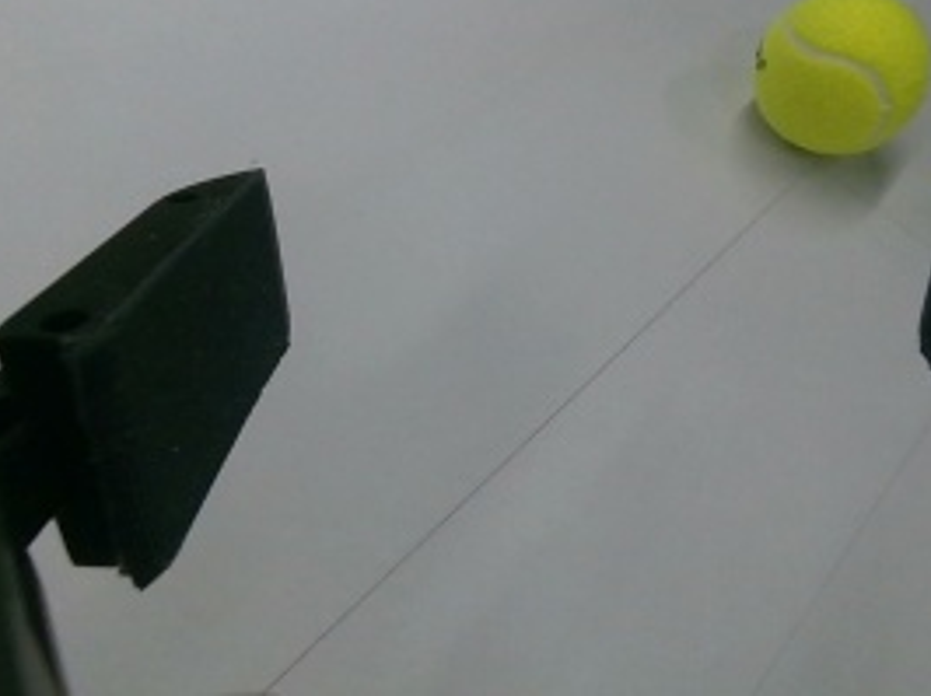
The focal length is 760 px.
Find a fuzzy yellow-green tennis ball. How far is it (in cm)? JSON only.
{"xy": [841, 75], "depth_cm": 27.7}
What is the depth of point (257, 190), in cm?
9.0
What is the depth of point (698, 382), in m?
0.253
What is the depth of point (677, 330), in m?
0.263
